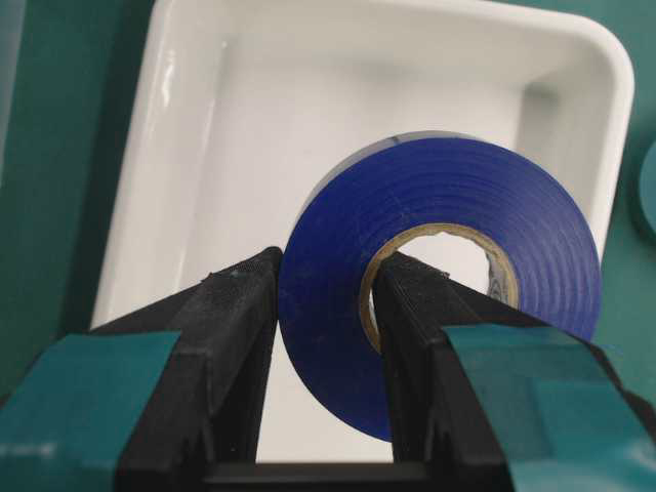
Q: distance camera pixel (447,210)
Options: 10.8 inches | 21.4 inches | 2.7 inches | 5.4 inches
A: 5.4 inches
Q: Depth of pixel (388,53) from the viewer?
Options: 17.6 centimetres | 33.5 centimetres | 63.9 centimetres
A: 33.5 centimetres
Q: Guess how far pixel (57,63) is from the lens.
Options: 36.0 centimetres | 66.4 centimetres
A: 36.0 centimetres
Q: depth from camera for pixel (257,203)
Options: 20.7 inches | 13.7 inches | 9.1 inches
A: 13.7 inches
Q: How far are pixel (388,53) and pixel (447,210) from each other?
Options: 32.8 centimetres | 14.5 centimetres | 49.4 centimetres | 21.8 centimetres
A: 21.8 centimetres
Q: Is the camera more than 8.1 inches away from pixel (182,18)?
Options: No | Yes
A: Yes
